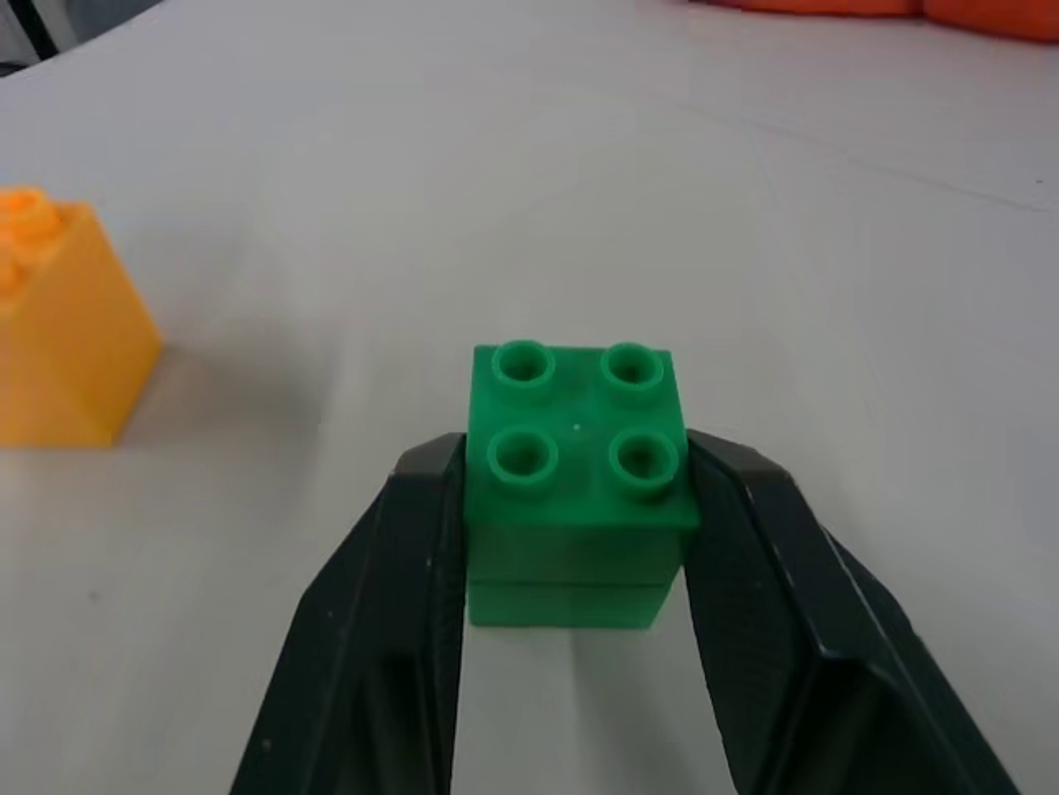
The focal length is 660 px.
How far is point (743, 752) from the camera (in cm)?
7.6
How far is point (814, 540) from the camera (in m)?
0.067
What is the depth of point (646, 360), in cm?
9.6
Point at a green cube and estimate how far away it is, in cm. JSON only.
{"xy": [579, 497], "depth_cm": 8.5}
